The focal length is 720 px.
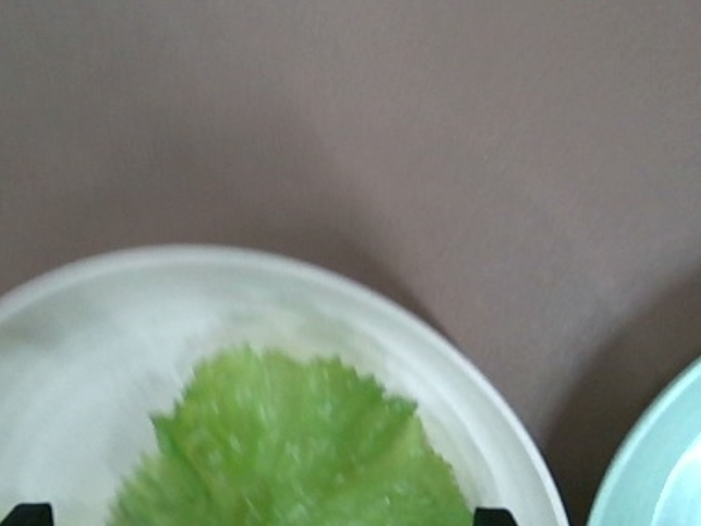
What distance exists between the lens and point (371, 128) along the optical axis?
224 mm

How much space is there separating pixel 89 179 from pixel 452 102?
119mm

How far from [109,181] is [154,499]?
0.103 metres

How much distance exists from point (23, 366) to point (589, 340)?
178mm

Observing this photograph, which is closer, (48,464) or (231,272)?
(231,272)

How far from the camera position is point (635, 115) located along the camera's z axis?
0.219m

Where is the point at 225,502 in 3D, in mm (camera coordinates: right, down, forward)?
(-38, 74, 216)

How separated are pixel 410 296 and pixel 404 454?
0.049 m

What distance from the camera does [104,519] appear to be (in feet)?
0.744

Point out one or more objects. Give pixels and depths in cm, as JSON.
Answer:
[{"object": "plate", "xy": [63, 362], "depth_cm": 22.0}, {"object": "leaf", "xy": [285, 512], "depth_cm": 21.4}]

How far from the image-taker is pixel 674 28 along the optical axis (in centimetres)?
21.6

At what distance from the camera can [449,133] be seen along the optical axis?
0.223 metres

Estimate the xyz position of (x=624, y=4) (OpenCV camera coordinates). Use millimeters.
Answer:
(80, -76, 215)

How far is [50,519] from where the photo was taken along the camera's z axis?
0.145 meters

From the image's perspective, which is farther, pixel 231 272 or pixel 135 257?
pixel 135 257

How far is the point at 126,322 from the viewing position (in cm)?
21.6

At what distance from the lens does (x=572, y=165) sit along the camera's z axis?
22.2cm
